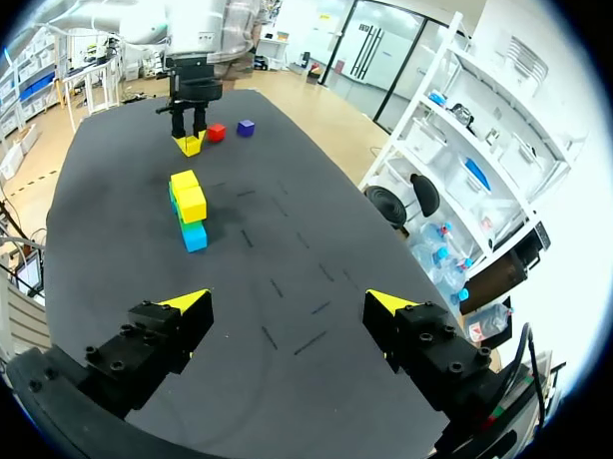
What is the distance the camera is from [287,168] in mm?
447

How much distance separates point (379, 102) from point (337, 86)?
0.933 metres

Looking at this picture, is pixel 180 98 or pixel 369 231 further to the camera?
pixel 369 231

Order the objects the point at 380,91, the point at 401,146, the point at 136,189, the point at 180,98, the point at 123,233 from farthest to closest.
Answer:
the point at 380,91, the point at 401,146, the point at 136,189, the point at 180,98, the point at 123,233

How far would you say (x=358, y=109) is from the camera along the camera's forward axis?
3125 mm

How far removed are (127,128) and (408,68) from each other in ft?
10.504

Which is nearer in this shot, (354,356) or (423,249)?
(354,356)

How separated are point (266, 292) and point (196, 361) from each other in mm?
136

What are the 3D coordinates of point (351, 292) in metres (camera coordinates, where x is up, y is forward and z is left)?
(-0.102, 0.323, -0.073)

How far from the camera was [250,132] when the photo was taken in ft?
1.542

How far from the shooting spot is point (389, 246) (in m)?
0.414

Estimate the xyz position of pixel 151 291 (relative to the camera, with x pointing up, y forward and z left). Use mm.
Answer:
(-86, 215, 203)

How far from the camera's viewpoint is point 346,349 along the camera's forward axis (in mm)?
265

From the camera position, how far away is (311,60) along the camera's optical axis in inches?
123.97

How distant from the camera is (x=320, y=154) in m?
0.524

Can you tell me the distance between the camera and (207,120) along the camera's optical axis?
0.466m

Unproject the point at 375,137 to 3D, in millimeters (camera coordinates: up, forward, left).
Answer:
(1285, 2659, -989)

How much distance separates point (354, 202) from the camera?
45.5 cm

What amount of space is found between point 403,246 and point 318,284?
231 mm

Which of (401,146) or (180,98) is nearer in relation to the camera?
(180,98)

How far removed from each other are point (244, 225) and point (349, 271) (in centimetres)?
19.0

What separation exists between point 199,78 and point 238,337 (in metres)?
0.408

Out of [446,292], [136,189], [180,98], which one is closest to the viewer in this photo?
[180,98]
